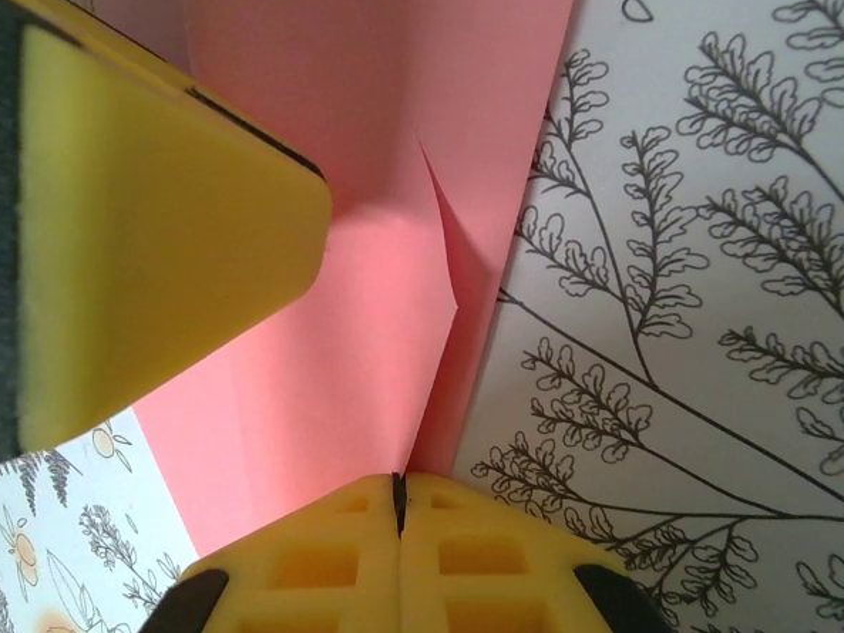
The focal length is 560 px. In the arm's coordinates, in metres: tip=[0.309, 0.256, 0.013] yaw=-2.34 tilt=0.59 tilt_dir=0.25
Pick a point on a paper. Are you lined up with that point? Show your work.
Paper: at (659, 408)
Spot straight below the gripper: (406, 496)
Error right in the picture ~ 0.039 m
Error up in the picture ~ 0.022 m
Picture right, in the arm's axes = (cos(yaw), sin(yaw)) = (cos(-2.34), sin(-2.34)) = (-0.696, -0.718)
Picture up, in the arm's axes = (-sin(yaw), cos(yaw)) = (0.718, -0.696)
Move = error right * picture right + error up * picture up = 0.039 * (-0.696, -0.718) + 0.022 * (0.718, -0.696) = (-0.011, -0.043) m
Goal = tip + move = (0.309, 0.256) + (-0.011, -0.043) = (0.298, 0.213) m
Distance to move = sqrt((-0.011)**2 + (-0.043)**2) = 0.044 m
Lined up (within 0.02 m)? 0.044 >= 0.02, so no
